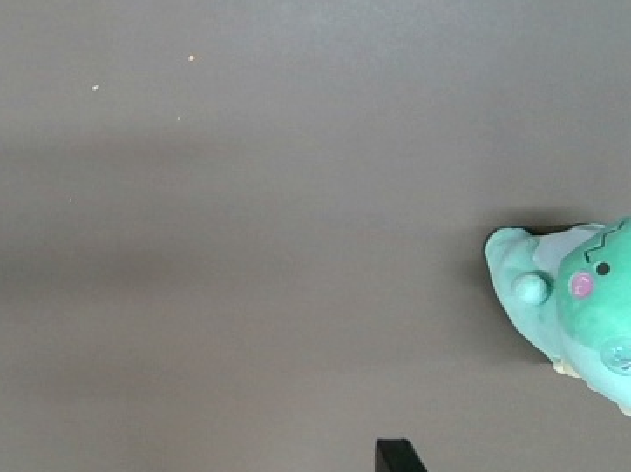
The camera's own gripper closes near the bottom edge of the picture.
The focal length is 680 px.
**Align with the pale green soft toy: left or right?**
Right.

